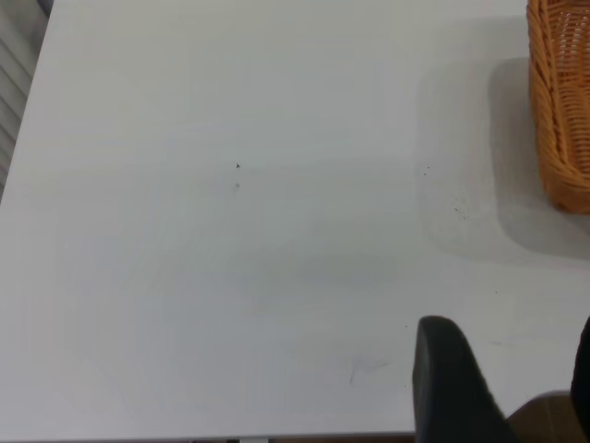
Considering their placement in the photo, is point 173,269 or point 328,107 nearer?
point 173,269

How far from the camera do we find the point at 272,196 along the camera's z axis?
49.7 cm

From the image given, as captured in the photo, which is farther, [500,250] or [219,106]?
[219,106]

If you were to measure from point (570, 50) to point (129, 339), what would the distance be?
44.2 cm

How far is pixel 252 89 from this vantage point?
0.552 metres

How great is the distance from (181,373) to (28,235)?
0.626ft

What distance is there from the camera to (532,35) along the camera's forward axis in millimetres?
438

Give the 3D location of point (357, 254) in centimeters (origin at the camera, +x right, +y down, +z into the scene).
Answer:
(4.6, 2.2, 46.6)

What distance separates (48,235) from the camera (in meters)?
0.495

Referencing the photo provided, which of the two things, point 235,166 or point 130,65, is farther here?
point 130,65

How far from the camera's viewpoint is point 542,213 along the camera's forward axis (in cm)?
47.0

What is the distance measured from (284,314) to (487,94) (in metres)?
0.280

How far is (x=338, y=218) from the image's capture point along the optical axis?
0.482 metres

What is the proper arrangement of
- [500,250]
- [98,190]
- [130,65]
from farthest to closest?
[130,65], [98,190], [500,250]

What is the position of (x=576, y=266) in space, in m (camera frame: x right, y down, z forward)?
(0.216, 0.030, 0.448)

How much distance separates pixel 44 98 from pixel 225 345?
0.320 meters

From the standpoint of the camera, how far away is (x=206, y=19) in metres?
0.598

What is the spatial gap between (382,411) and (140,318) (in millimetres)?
202

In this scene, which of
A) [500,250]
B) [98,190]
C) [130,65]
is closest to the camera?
[500,250]

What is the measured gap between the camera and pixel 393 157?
506 millimetres

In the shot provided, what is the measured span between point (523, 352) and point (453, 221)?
4.56 inches

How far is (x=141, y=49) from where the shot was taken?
1.921 ft

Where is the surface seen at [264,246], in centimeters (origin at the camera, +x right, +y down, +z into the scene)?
(-3.1, 1.6, 47.5)
